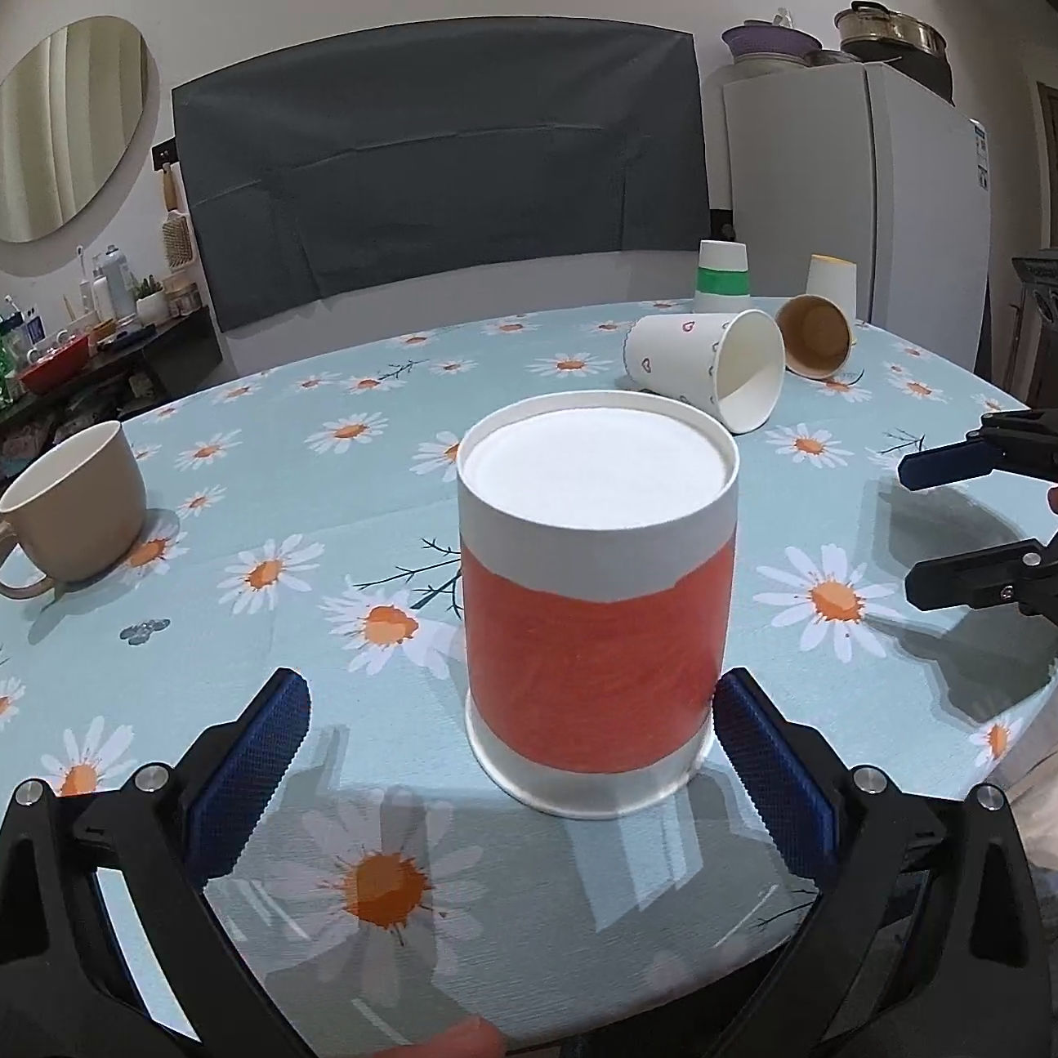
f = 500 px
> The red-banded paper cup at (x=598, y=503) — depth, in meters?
0.086 m
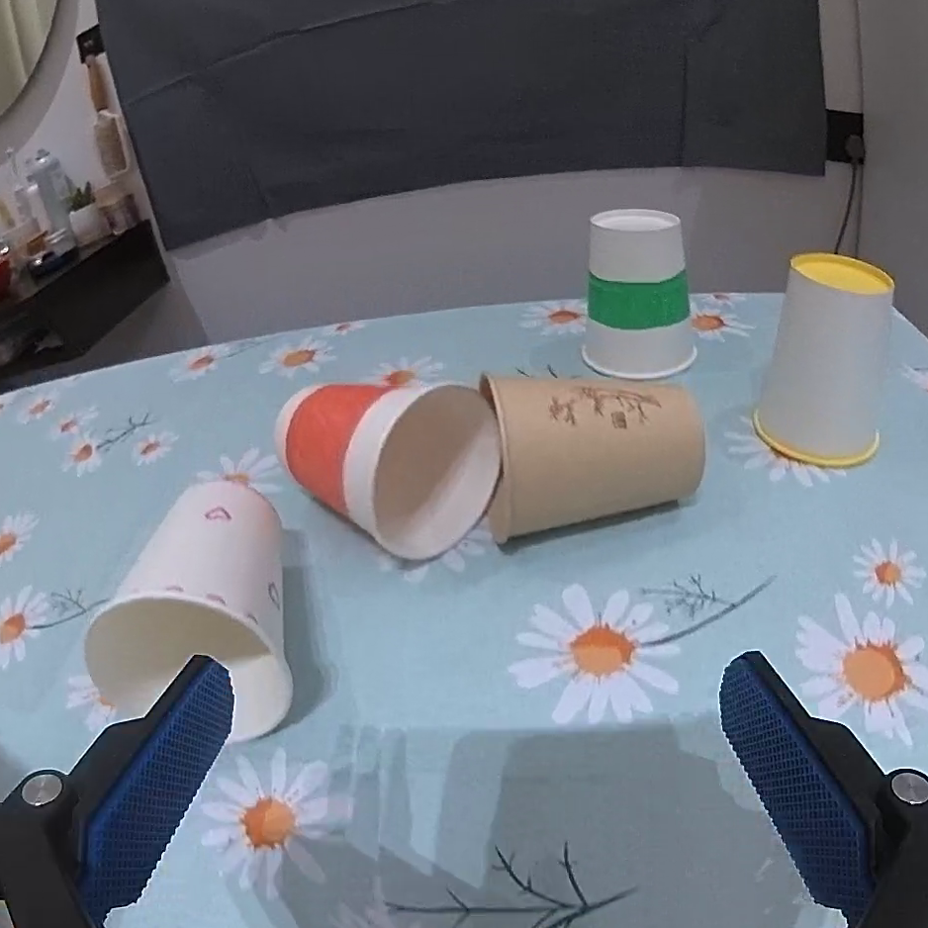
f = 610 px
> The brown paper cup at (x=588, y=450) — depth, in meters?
0.226 m
